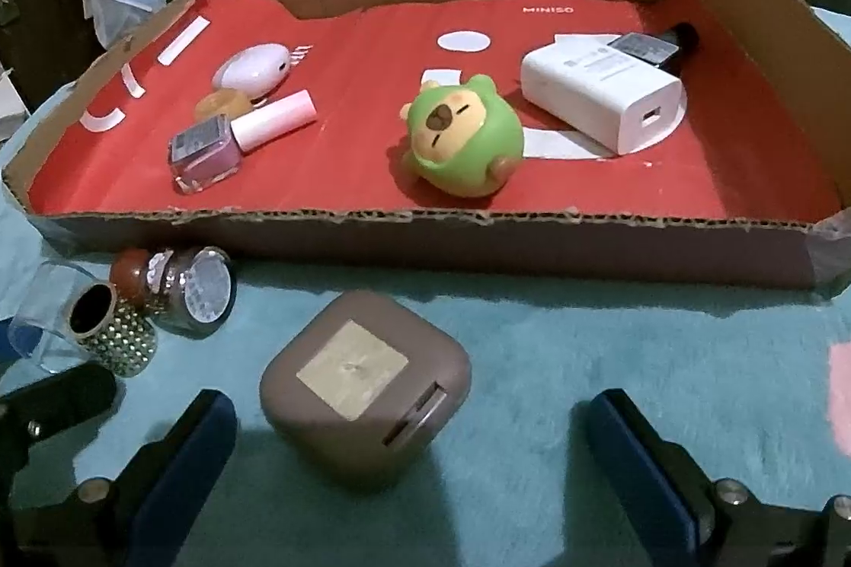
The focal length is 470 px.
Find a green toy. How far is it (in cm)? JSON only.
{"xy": [465, 133], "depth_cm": 14.8}
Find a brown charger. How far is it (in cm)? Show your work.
Pixel: (371, 380)
Opposite edges: (305, 454), (422, 319)
Apparent size = √((422 − 305)² + (454 − 319)²) = 179 px
Physical size ≈ 4.7 cm
Distance from the camera = focal length × physical size / apparent size = 470 × 4.7 / 179 = 12.3 cm
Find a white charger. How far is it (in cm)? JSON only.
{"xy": [617, 99], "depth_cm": 15.6}
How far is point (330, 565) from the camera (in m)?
0.101
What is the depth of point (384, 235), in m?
0.128
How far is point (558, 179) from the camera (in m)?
0.169
